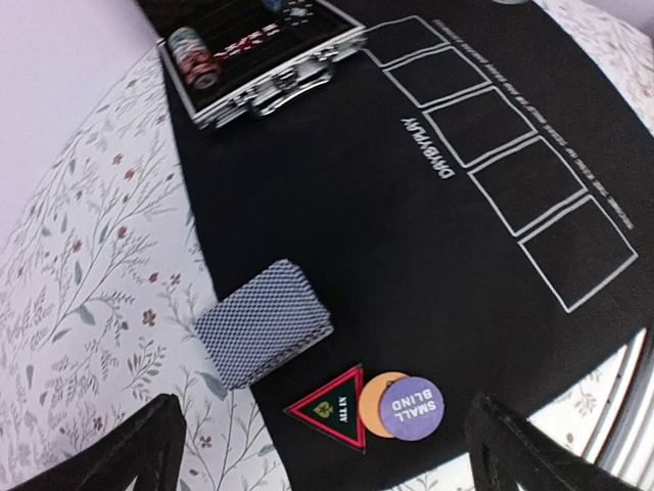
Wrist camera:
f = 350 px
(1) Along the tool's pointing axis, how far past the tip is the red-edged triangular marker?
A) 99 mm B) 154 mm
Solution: A
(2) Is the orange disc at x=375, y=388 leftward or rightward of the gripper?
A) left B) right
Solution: B
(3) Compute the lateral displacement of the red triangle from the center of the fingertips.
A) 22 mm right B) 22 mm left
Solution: A
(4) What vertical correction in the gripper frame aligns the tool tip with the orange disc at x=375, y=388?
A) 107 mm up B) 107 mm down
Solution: B
